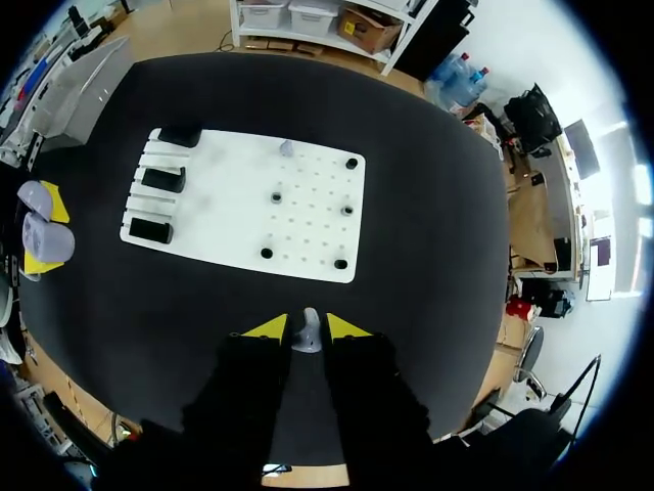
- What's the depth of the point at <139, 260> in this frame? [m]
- 0.201 m
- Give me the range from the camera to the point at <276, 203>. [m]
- 0.228 m
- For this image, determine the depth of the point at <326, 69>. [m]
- 0.276 m
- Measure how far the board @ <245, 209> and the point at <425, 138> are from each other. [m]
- 0.296 m
